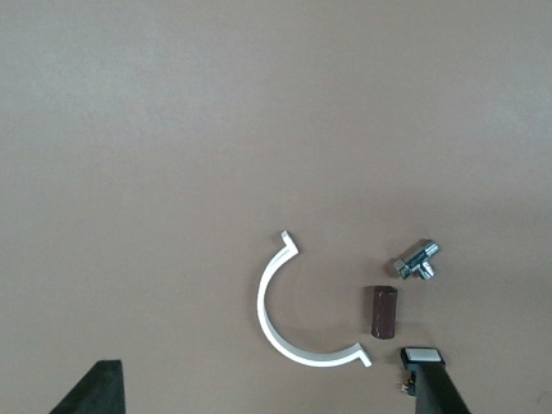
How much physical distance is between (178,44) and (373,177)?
0.281 meters

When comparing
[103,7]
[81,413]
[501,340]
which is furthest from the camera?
[501,340]

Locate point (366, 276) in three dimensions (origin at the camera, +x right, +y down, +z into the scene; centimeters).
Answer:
(11.5, 8.7, 62.4)

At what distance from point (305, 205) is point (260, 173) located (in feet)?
0.221

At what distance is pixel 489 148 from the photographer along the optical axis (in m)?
0.599

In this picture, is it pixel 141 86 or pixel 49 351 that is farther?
pixel 49 351

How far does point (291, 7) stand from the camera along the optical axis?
579mm

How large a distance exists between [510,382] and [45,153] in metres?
0.659

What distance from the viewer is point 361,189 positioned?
0.608 meters

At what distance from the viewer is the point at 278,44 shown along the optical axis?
58.5 centimetres

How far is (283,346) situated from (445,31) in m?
0.431

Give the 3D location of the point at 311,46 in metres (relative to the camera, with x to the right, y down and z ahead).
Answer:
(0.043, -0.190, 0.585)

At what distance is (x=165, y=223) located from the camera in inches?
24.28

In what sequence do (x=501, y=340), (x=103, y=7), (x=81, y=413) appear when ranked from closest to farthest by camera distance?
1. (x=81, y=413)
2. (x=103, y=7)
3. (x=501, y=340)

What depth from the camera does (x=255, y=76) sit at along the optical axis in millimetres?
591

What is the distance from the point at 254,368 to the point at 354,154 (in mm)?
301

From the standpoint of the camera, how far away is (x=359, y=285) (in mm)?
626

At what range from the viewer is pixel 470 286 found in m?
0.624

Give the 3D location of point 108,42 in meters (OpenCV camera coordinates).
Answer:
(-0.196, -0.192, 0.587)

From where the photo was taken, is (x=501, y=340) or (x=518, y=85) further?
(x=501, y=340)

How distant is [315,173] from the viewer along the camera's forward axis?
606mm

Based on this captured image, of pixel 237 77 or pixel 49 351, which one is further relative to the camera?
pixel 49 351

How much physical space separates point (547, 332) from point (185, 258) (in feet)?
1.573
